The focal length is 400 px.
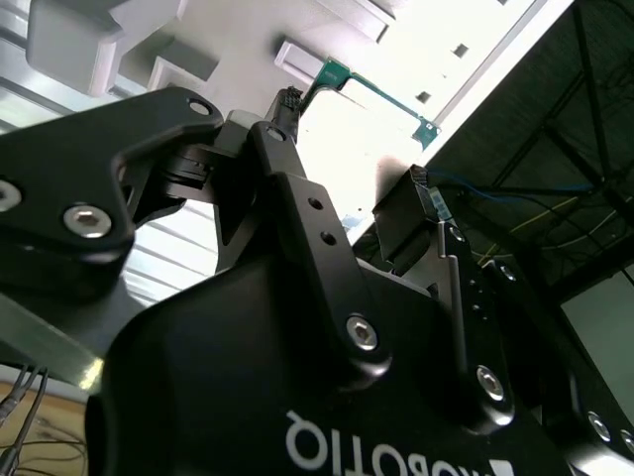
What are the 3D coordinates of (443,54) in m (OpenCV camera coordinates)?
(0.092, -0.130, 0.279)

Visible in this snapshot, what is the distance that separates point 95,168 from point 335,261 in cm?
4.9

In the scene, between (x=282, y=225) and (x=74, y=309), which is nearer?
(x=74, y=309)

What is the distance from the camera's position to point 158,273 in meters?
0.440

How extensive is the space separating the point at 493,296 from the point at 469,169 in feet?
3.836

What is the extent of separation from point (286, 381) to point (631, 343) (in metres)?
1.270

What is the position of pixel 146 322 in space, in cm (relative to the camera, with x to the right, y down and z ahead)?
(-2.7, 1.4, 6.2)

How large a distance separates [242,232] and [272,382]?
1.96 inches

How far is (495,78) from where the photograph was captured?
28.7 cm

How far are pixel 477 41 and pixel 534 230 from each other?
1.237 meters

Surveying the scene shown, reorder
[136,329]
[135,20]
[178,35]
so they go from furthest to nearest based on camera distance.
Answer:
1. [178,35]
2. [135,20]
3. [136,329]

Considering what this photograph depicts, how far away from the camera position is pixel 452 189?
47.79 inches

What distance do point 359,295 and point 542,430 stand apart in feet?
0.176

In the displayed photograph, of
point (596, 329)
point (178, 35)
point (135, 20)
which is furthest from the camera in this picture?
point (596, 329)

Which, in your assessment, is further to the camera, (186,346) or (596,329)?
(596,329)

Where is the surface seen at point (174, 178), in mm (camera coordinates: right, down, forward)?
(-40, -16, 111)

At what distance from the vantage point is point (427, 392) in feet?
0.254

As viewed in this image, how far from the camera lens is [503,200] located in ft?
4.020

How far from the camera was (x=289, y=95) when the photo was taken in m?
0.145

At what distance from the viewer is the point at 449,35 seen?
0.270 meters

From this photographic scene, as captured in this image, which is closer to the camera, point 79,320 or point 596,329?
point 79,320

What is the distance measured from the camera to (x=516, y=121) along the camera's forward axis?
1081 mm

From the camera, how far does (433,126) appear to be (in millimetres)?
153
